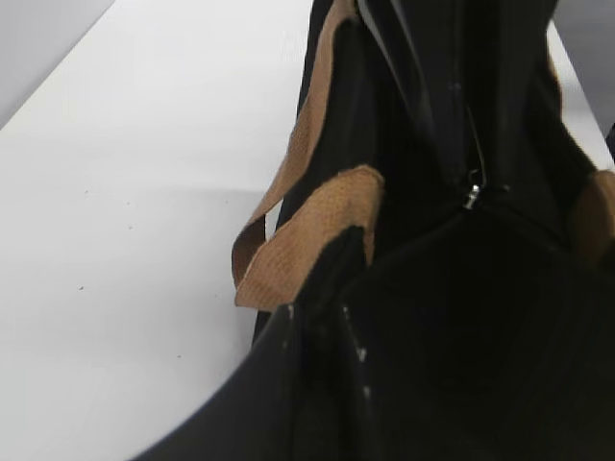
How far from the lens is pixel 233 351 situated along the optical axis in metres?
0.307

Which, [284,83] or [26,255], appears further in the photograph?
[284,83]

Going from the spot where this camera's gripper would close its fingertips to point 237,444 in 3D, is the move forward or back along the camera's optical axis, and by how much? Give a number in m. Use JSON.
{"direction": "back", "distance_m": 0.056}

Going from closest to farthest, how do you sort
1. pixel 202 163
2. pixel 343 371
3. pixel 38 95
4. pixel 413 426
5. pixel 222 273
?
pixel 413 426 < pixel 343 371 < pixel 222 273 < pixel 202 163 < pixel 38 95

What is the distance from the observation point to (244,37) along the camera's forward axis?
597 millimetres

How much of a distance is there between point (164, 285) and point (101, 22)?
1.592 feet

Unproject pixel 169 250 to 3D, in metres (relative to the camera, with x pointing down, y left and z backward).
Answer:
(0.028, 0.108, -0.371)

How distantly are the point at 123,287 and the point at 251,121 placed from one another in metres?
0.211

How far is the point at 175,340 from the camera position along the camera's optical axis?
31.6 cm

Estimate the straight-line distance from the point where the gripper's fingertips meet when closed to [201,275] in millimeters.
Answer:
246

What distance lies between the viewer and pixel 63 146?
0.479 metres

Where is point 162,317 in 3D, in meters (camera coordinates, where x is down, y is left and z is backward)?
(0.071, 0.100, -0.329)

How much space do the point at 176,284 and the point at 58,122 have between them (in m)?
0.278

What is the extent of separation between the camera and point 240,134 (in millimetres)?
464

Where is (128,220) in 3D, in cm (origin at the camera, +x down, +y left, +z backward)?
(0.5, 15.0, -39.8)

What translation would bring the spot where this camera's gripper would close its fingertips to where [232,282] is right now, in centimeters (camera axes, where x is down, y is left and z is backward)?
(1.4, 5.8, -22.5)

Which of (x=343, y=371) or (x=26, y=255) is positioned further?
(x=26, y=255)

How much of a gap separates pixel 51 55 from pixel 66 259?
35.3cm

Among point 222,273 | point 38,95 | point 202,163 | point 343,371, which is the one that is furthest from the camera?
point 38,95

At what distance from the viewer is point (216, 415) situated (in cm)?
7.2

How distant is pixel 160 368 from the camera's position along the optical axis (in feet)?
0.990

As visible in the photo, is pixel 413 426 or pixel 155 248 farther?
pixel 155 248

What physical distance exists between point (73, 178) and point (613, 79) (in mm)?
598

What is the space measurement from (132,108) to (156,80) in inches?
2.17

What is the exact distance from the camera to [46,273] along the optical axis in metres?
0.365

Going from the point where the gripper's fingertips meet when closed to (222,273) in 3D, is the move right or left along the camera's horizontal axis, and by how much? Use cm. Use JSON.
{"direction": "left", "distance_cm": 6.6}

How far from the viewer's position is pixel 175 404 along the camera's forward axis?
28.4cm
